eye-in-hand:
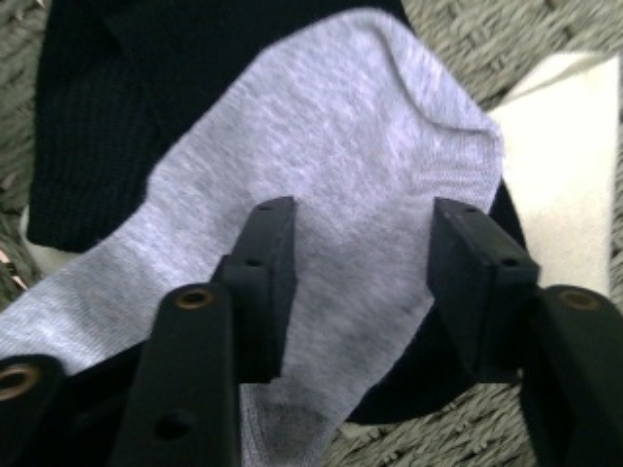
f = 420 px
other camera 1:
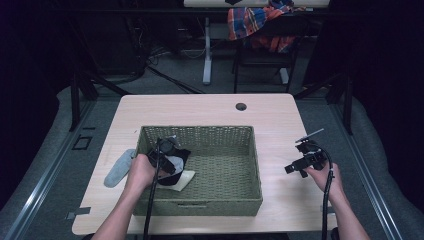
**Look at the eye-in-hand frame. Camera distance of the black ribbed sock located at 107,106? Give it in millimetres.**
113

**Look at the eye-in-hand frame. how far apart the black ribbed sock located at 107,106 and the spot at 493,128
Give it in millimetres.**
98

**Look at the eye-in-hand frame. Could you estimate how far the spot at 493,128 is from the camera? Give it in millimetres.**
97

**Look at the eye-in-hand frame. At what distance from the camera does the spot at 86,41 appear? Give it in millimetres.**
114

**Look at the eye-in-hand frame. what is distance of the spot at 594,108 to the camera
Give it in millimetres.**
112

